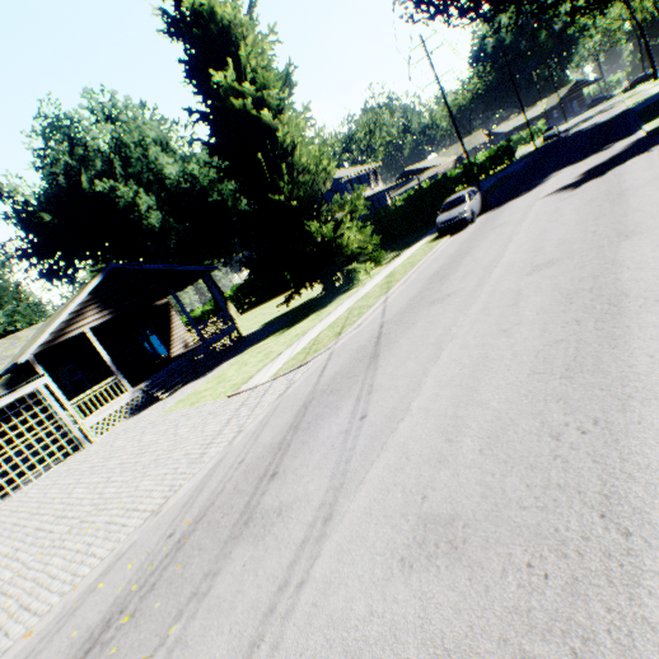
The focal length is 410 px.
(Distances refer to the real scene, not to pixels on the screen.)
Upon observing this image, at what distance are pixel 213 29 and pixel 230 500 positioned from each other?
21.5m

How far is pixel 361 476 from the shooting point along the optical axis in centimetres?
542

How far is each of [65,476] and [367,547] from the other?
15.0 metres

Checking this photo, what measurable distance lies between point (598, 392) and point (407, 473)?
8.01 feet

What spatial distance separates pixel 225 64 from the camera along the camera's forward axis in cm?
2102

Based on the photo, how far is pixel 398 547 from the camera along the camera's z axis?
12.9 feet

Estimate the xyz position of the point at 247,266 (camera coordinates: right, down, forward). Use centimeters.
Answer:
(-461, -348, 2360)

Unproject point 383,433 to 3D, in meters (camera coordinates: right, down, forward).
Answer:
(0.85, 1.63, 6.19)

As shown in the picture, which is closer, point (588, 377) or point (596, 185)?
point (588, 377)

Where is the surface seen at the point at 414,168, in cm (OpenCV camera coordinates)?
(1490, -2775, 7249)

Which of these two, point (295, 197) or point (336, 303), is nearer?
point (336, 303)

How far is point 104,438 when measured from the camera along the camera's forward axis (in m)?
18.0

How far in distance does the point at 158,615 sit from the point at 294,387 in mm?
6270

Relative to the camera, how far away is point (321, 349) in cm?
1275

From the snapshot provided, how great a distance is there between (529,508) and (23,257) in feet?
143

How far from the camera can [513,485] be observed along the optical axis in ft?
12.9

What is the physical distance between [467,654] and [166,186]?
37.6 metres

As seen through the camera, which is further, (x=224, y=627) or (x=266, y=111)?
(x=266, y=111)

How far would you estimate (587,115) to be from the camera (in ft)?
242

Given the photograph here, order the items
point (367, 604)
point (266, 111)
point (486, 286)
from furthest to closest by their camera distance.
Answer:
point (266, 111)
point (486, 286)
point (367, 604)

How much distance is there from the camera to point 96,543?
25.2 ft

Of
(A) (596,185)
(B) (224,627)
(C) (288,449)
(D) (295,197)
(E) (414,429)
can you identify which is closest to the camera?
(B) (224,627)

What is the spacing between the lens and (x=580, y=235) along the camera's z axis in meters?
10.4
